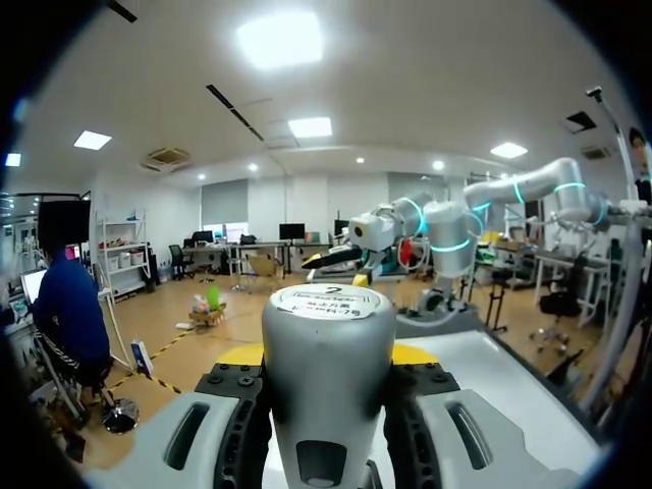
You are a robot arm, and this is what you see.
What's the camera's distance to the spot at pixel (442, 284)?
Roughly 213.0 centimetres from the viewpoint.
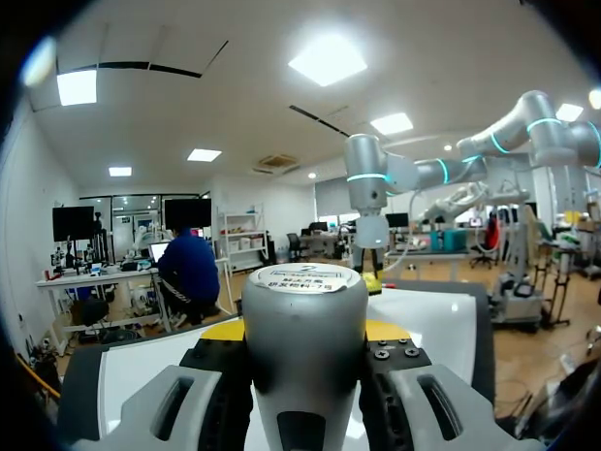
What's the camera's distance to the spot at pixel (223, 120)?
Roughly 259.4 centimetres from the viewpoint.
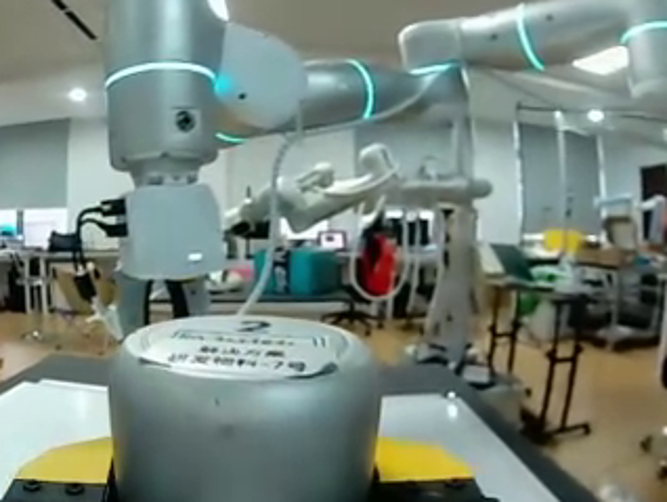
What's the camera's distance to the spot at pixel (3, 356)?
Roughly 270.6 centimetres from the viewpoint.
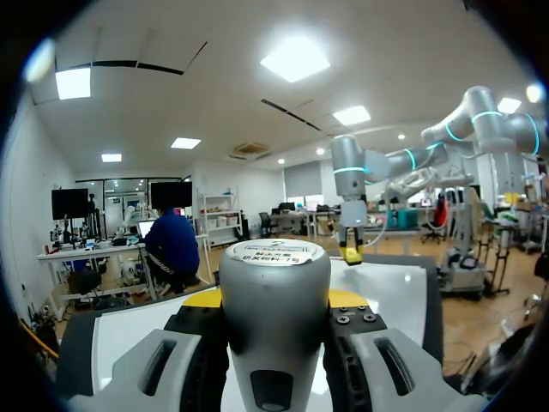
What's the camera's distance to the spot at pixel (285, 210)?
Roughly 602.6 centimetres from the viewpoint.
